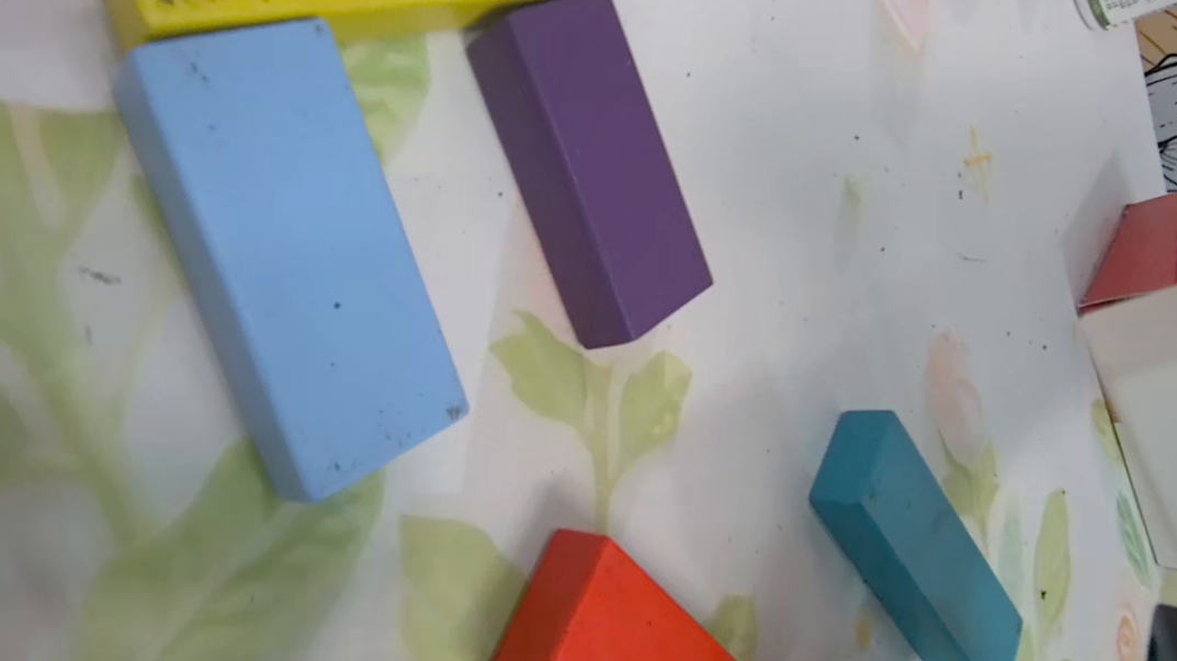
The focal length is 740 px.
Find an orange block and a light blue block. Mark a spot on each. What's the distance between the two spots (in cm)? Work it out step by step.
Orange block: at (600, 633), depth ≈ 13.1 cm
Light blue block: at (241, 112), depth ≈ 10.2 cm
Difference across the image ≈ 9.5 cm
Depth difference = 13.1 - 10.2 = 2.9 cm
Distance = √(difference across the image² + depth difference²) = √(9.5² + 2.9²) = 9.9 cm
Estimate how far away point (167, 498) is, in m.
0.104
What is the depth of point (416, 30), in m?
0.134
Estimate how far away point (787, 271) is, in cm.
19.8
